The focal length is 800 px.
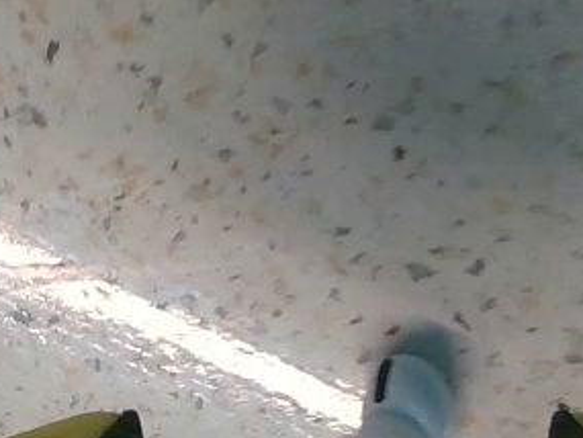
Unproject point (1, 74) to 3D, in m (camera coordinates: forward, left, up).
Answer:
(0.134, 0.048, 0.024)

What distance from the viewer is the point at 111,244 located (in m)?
0.142

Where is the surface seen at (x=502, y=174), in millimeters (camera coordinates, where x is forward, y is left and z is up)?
(131, -35, 7)

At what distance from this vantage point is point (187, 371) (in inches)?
5.81

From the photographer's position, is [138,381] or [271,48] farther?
[138,381]

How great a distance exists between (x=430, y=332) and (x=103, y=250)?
0.059m

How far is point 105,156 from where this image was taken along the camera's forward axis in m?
0.137

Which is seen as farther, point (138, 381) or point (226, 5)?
point (138, 381)

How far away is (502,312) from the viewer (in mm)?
139

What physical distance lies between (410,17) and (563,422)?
67 millimetres

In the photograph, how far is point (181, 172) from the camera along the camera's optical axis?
13.6cm

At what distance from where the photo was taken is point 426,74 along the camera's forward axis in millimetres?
128

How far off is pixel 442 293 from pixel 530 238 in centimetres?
1.8

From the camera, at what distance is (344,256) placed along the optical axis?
0.454ft

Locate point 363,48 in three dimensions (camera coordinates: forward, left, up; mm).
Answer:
(127, -12, 28)

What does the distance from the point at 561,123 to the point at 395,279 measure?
1.50 inches

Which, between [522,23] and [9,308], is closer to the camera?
[522,23]

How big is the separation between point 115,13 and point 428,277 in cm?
6.8

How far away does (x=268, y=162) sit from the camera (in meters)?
0.134

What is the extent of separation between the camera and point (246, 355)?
0.146m
